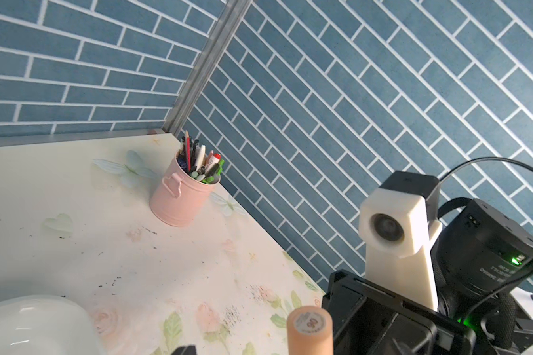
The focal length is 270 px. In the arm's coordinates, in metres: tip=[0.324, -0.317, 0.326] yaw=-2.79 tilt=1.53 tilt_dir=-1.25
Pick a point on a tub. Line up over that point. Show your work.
Tub: pixel (21, 338)
Going straight down, the gripper lands: below the picture
Error right in the picture: about -0.120 m
Error up in the picture: about 0.117 m
Picture right, in the arm's axes = (cos(yaw), sin(yaw)) = (cos(-2.79), sin(-2.79)) = (-0.939, -0.344)
Picture up, in the arm's axes = (-sin(yaw), cos(yaw)) = (0.344, -0.939)
Move = error right * picture right + error up * picture up = -0.120 * (-0.939, -0.344) + 0.117 * (0.344, -0.939) = (0.153, -0.069) m
New position = tip + move = (0.324, -0.317) + (0.153, -0.069) = (0.477, -0.386) m
Distance to move = sqrt(0.153^2 + (-0.069)^2) = 0.168 m
Lined up before the move (within 0.02 m)? 0.168 >= 0.02, so no
